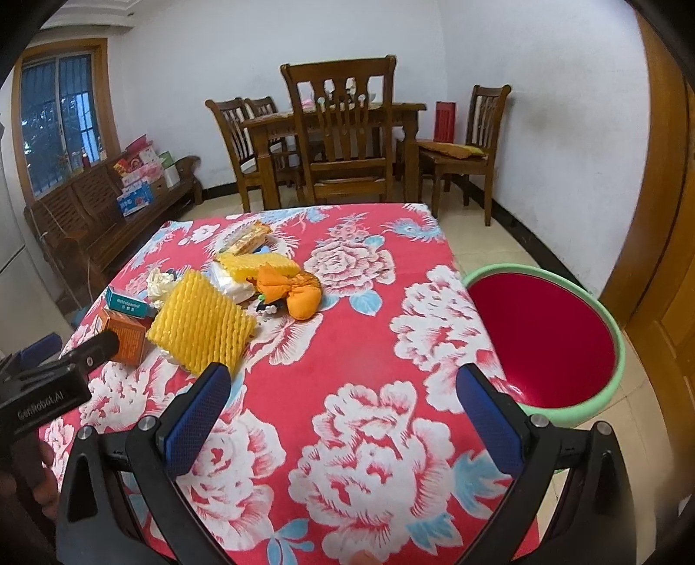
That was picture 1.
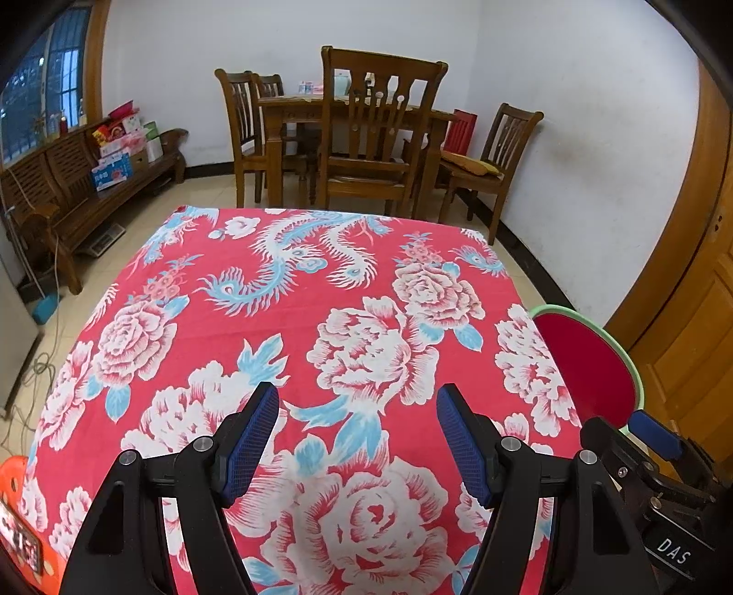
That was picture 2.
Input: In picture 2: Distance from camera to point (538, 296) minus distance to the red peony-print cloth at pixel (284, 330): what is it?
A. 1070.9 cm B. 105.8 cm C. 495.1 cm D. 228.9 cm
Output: B.
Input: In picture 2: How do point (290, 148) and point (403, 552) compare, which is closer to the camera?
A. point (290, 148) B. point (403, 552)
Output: B.
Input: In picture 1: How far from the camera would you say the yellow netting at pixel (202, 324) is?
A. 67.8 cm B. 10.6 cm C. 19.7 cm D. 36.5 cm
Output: C.
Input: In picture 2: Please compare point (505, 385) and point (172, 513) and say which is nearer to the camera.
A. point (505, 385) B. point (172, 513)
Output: B.
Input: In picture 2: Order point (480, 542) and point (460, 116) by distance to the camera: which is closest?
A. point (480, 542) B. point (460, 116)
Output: A.
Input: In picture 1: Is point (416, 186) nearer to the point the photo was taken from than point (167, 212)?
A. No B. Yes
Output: B.
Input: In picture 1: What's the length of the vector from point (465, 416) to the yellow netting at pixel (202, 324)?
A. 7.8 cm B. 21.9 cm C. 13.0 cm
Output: B.
